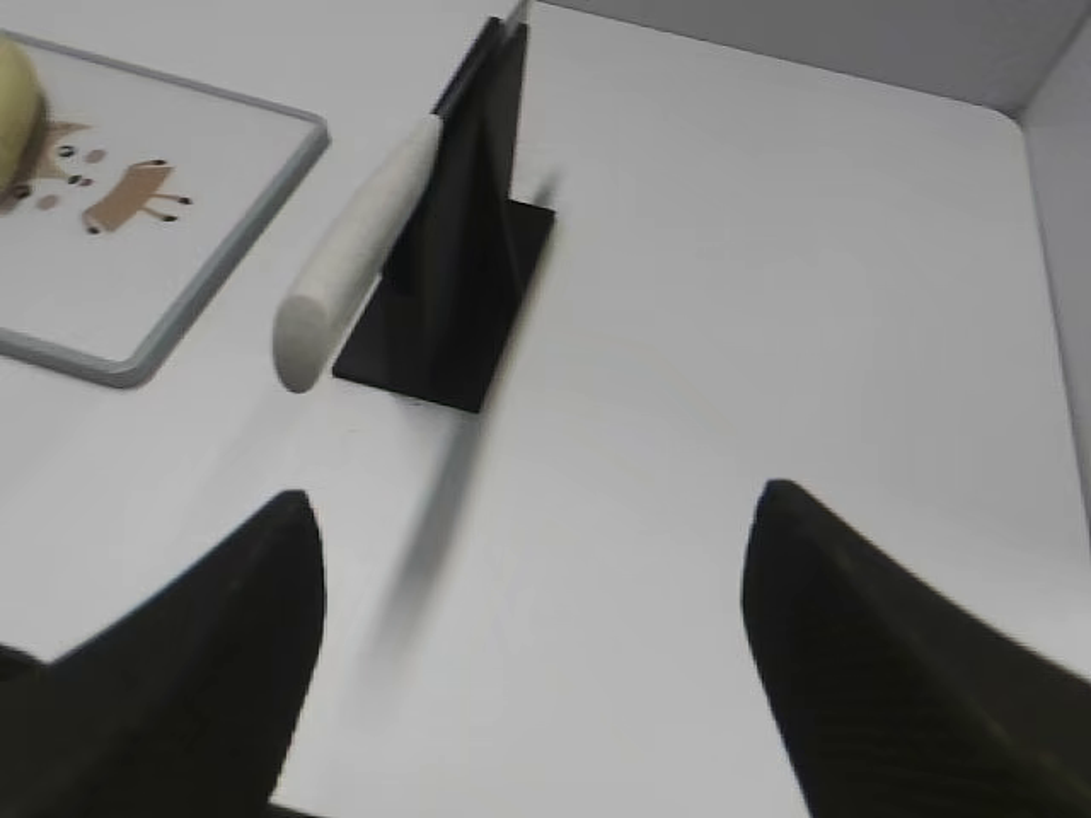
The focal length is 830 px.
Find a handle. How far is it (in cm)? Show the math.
Position in the image: (328, 293)
Opposite edges: (328, 232), (381, 263)
Size in the image = √((381 − 328)² + (263 − 232)²) = 61 px
Physical size ≈ 2.0 cm
Distance from the camera = focal length × physical size / size in the image = 830 × 2.0 / 61 = 27.2 cm
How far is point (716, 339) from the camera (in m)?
0.467
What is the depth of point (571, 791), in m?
0.321
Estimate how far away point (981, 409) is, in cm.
45.7
